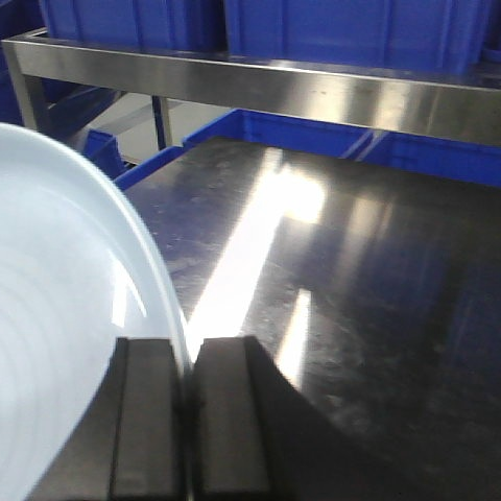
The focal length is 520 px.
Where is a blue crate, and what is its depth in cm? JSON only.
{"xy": [426, 36], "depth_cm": 56.9}
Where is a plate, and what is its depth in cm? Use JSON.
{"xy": [3, 263], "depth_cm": 23.2}
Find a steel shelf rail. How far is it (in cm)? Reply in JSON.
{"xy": [472, 109], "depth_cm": 53.7}
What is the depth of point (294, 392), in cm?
9.2
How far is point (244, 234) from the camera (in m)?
0.553
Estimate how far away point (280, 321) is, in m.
0.436
